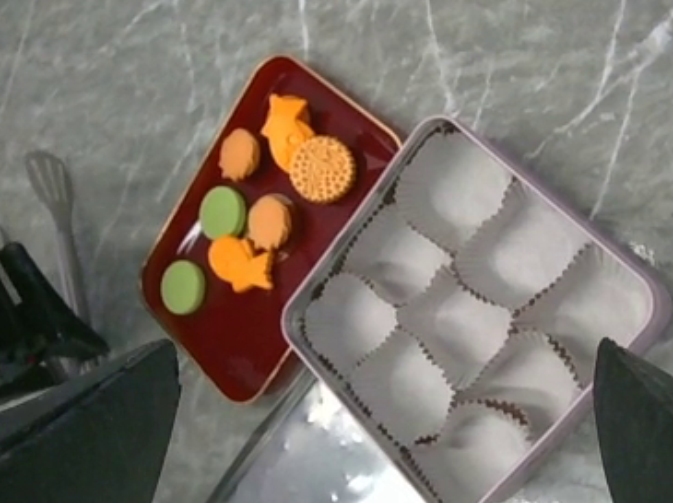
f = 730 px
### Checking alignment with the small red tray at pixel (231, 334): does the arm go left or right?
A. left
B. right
A. left

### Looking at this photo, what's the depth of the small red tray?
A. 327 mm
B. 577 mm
B. 577 mm

